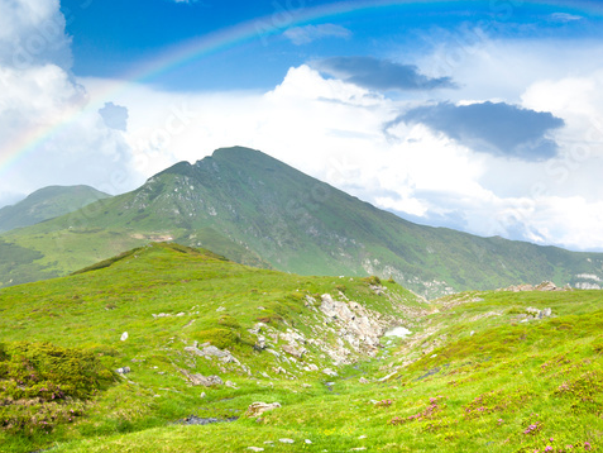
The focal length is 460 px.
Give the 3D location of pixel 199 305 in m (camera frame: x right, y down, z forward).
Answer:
(-14.96, 13.35, 80.07)

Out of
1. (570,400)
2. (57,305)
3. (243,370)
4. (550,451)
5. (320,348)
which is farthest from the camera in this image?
(57,305)

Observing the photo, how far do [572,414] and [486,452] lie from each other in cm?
341

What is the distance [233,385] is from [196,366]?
4.65m

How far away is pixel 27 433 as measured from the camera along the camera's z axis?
2442cm

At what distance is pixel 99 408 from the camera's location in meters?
29.5

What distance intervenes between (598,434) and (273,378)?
39.9 metres

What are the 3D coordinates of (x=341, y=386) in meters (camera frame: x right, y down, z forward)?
(4.88, 16.86, 47.52)

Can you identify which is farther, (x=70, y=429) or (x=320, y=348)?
(x=320, y=348)

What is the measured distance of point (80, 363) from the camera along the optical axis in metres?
32.9

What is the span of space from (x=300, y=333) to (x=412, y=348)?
65.6 ft

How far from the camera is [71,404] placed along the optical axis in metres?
28.4

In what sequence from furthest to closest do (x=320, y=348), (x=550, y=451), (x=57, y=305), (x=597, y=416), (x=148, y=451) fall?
(x=57, y=305) → (x=320, y=348) → (x=148, y=451) → (x=597, y=416) → (x=550, y=451)

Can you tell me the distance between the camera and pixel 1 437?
76.6 ft

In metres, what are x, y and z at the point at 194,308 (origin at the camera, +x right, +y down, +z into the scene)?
(-15.41, 13.45, 78.44)

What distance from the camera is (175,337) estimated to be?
52195mm

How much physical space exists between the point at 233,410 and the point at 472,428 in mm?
21530

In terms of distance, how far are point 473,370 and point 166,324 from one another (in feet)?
151

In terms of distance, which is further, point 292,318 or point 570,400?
point 292,318

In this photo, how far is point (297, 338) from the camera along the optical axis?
63.7 metres

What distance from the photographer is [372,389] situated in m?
42.6

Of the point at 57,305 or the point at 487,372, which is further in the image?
the point at 57,305

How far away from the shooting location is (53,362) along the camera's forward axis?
31.9m
